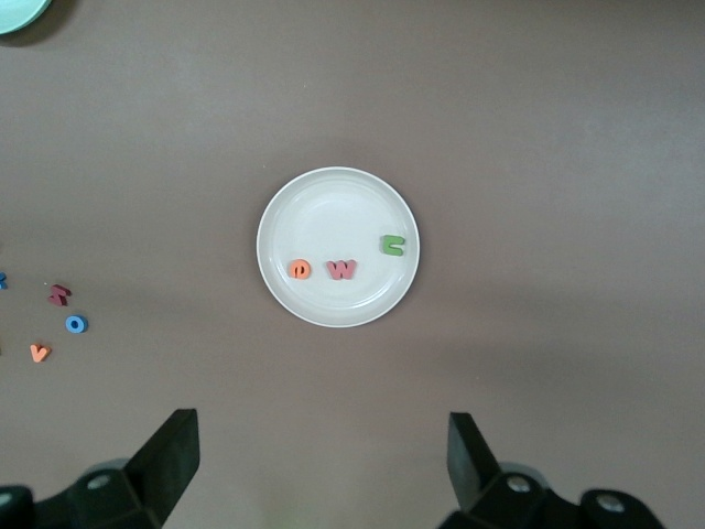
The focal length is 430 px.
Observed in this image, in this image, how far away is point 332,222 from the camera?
0.531 meters

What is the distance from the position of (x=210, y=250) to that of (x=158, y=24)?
274mm

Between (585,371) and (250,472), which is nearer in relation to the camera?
(585,371)

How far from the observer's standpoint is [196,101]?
0.514 metres

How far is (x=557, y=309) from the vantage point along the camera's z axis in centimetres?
54.5

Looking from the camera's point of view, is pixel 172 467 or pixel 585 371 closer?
pixel 172 467

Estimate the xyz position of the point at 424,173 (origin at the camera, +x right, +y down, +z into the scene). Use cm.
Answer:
(8.4, -11.3, 51.9)

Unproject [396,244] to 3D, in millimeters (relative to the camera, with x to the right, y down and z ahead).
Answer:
(50, -27, 527)

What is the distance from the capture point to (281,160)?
0.524 metres

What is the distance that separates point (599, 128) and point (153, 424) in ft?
2.321

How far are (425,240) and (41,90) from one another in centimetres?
50.9

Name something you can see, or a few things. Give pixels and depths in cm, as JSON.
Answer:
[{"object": "beige plate", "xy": [331, 211], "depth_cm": 52.7}]

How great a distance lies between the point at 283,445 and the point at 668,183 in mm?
604

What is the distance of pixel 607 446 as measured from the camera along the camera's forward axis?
1.902 feet

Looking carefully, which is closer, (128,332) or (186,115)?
(186,115)

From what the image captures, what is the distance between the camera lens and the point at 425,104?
1.647ft

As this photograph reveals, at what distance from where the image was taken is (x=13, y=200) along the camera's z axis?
550 millimetres

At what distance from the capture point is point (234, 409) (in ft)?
1.961
